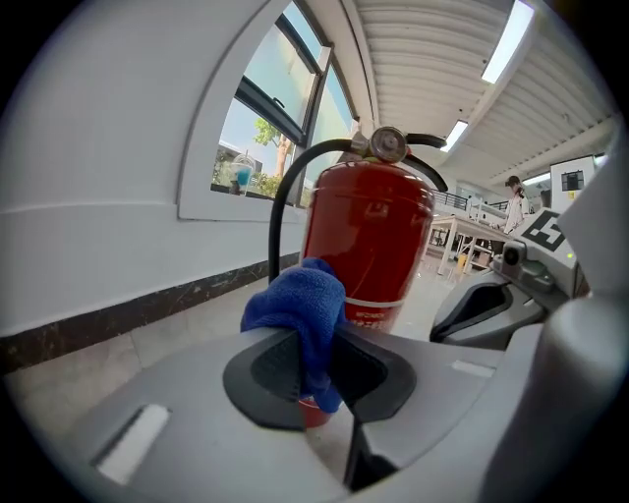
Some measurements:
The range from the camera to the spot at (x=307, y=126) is 44.6 inches.
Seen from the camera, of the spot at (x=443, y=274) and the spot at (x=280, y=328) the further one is the spot at (x=443, y=274).
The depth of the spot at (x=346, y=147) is 5.4 inches.
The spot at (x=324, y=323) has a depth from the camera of 3.4 inches.
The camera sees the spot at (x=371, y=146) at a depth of 4.6 inches.
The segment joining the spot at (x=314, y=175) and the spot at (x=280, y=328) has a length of 71.8 inches.
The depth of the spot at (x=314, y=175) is 65.3 inches.
